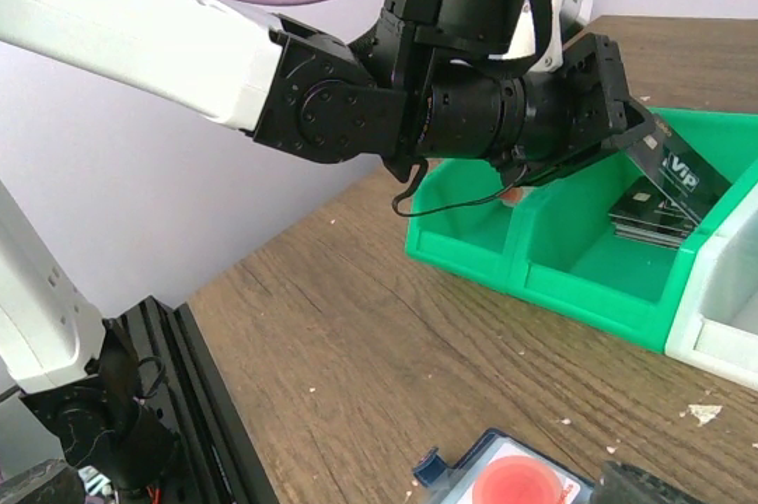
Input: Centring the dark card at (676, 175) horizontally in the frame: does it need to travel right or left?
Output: Left.
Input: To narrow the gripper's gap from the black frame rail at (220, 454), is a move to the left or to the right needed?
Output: Left.
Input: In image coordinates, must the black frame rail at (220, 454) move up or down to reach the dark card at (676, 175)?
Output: Up.
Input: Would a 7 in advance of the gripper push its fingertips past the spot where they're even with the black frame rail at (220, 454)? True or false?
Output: False.
